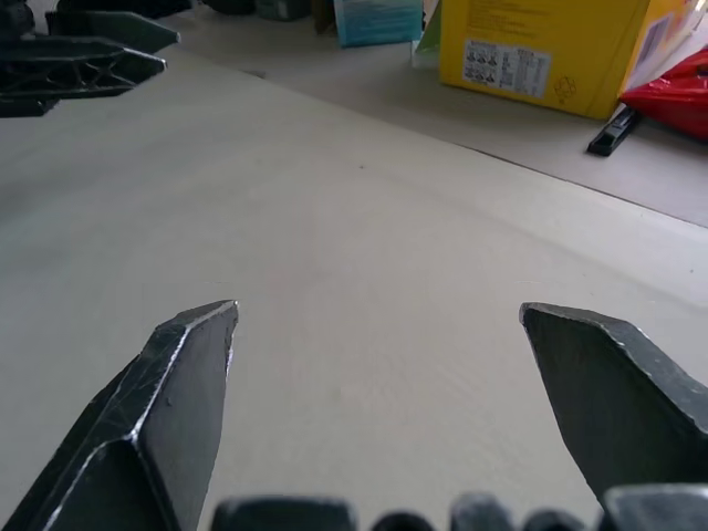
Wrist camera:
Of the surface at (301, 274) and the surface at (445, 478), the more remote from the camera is the surface at (301, 274).
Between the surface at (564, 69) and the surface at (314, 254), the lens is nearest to the surface at (314, 254).
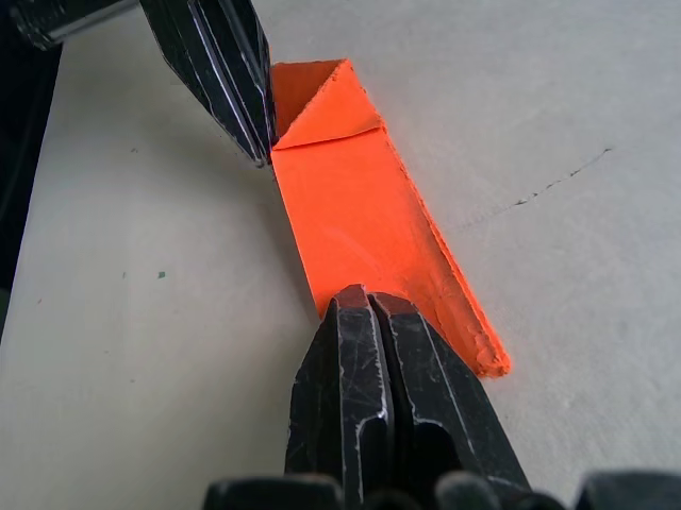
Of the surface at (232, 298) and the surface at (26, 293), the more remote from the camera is the surface at (26, 293).
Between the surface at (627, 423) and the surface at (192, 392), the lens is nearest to the surface at (627, 423).
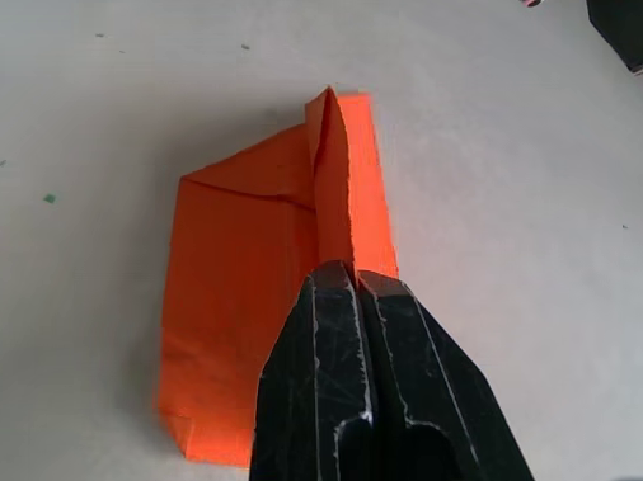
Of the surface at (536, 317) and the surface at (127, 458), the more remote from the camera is the surface at (536, 317).
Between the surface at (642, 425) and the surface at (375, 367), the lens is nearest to the surface at (375, 367).
